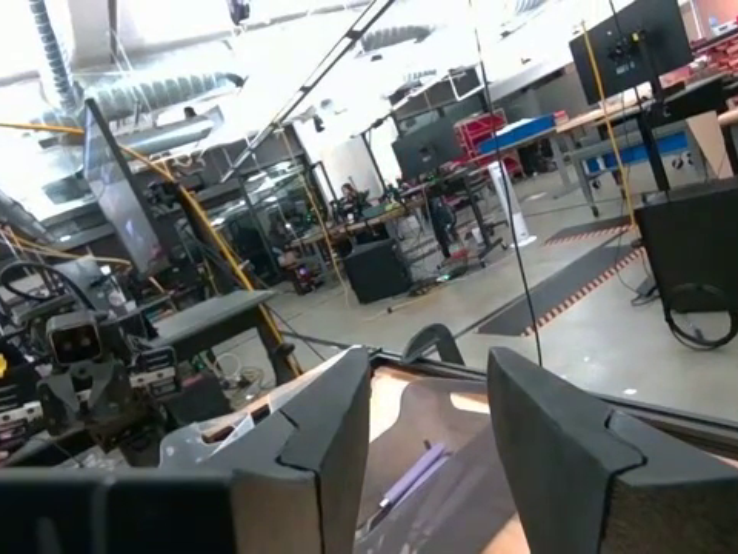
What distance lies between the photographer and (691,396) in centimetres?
167.9

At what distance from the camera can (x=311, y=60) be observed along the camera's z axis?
5047 millimetres

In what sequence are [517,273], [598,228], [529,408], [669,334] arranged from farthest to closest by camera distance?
[598,228], [517,273], [669,334], [529,408]

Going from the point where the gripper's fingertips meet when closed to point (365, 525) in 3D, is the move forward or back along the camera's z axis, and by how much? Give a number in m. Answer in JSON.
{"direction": "forward", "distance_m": 0.328}

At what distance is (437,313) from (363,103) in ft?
9.10

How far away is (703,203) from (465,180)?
8.885 feet

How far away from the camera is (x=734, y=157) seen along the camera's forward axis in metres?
2.41

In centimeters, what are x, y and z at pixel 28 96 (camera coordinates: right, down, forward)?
(-265.8, -141.3, 396.9)

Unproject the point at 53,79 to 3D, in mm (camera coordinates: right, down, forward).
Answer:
(-2248, -1409, 3613)

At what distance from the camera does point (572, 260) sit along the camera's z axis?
3711 mm

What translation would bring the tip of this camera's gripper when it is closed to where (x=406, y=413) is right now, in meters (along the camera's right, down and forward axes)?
(0.023, 0.116, 0.384)

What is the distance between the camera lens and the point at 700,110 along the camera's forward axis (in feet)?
8.40

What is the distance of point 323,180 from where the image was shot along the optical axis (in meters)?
5.38

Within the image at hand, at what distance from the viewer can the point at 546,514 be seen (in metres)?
0.08

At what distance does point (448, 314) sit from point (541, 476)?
3.56 m

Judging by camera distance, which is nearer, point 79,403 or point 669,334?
point 79,403

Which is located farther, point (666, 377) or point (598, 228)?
point (598, 228)

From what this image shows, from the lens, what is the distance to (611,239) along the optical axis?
384.5 cm

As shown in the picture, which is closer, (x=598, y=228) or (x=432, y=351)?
(x=432, y=351)

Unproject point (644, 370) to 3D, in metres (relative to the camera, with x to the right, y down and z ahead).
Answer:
(1.111, 0.374, 1.949)

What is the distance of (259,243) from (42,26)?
267.5cm

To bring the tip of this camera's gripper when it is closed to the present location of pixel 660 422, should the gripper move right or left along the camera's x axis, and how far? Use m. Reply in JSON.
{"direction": "right", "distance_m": 0.221}

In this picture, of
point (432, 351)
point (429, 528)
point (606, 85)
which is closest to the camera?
point (429, 528)

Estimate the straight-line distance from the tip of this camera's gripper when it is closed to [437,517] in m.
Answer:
0.35

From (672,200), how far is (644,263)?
1086 millimetres

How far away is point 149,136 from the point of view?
15.911 ft

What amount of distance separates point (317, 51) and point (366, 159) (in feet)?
3.85
